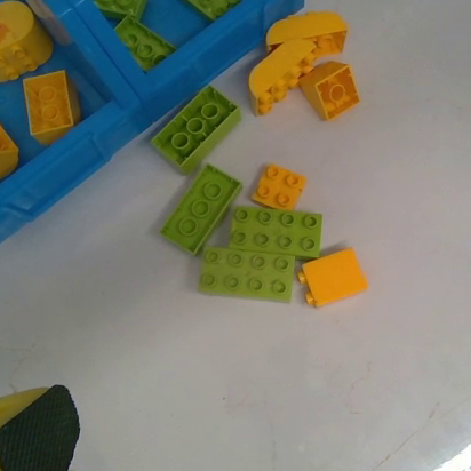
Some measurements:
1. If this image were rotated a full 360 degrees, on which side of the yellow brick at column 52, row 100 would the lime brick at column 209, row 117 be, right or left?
right
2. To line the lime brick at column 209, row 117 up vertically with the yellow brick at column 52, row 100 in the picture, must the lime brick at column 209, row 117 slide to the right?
no
